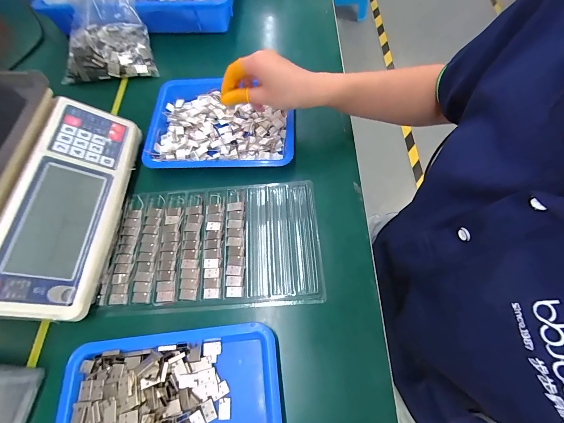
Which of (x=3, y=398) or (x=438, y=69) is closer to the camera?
(x=3, y=398)

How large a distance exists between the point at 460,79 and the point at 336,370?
0.351 m

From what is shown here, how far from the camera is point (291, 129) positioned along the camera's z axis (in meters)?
0.408

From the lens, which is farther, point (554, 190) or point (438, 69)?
point (438, 69)

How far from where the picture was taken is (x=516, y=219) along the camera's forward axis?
17.4 cm

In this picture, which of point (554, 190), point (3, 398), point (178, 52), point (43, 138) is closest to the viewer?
point (554, 190)

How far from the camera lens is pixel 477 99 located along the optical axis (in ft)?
0.830

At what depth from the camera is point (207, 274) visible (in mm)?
341

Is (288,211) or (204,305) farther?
(288,211)

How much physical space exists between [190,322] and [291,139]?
276 millimetres

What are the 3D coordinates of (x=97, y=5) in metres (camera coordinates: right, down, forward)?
(-0.322, -0.360, 0.487)

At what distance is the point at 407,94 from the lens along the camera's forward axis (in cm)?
37.1

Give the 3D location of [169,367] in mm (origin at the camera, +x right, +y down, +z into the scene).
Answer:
(-120, 167, 298)

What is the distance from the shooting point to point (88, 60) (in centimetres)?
48.1

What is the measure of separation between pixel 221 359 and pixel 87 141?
1.063 feet

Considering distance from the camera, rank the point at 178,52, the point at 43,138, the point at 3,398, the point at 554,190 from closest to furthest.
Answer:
the point at 554,190, the point at 3,398, the point at 43,138, the point at 178,52

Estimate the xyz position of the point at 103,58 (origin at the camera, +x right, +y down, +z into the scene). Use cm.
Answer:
(-30.8, -26.4, 48.0)

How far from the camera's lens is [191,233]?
1.193ft

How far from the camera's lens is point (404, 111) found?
1.271 ft

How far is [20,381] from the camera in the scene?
0.288 metres

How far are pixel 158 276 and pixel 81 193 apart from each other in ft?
0.466

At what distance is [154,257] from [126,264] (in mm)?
35

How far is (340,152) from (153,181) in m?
0.281
